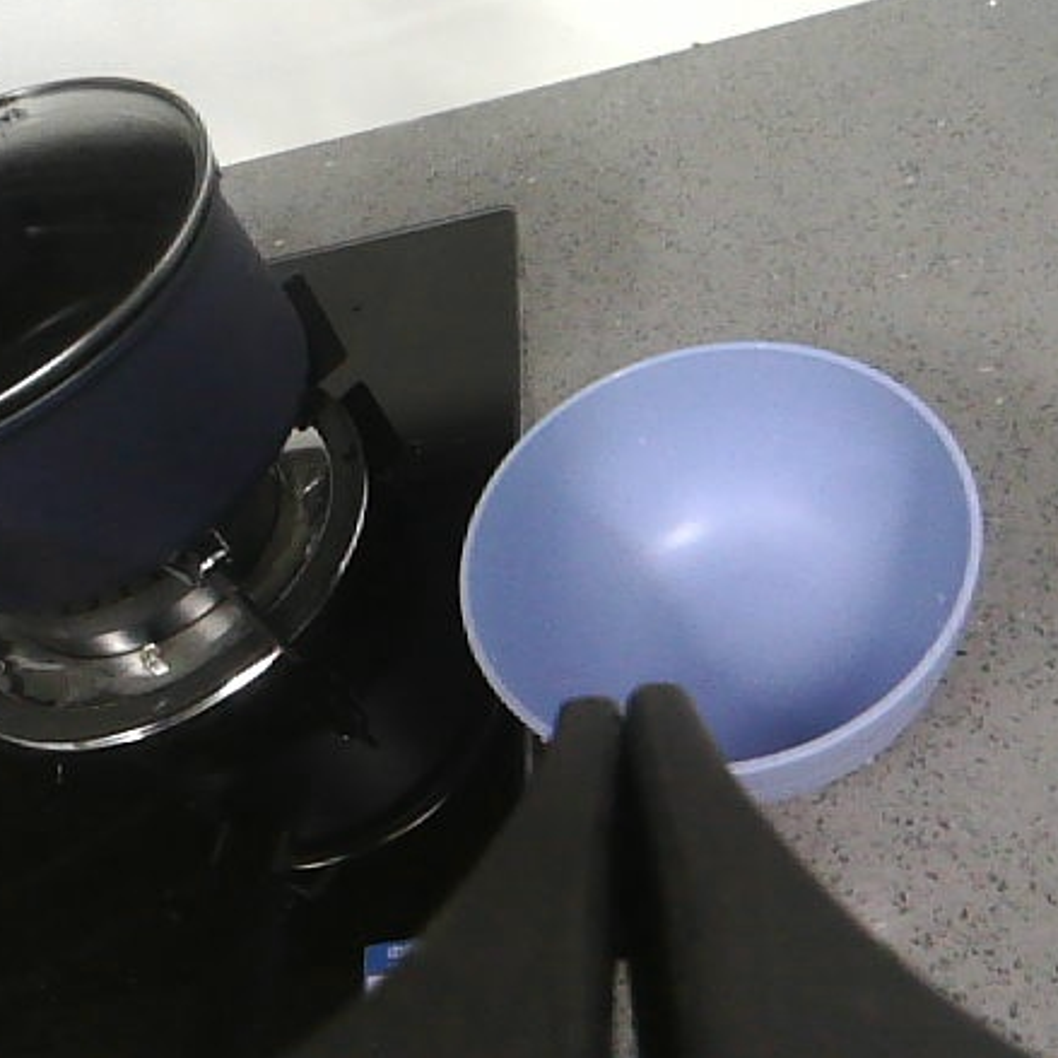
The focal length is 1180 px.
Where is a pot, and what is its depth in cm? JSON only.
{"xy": [80, 357], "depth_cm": 33.0}
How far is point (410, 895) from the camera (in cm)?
36.6
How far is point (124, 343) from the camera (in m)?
0.337
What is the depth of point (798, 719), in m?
0.367
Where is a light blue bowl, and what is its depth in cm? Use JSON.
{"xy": [741, 521], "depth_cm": 41.6}
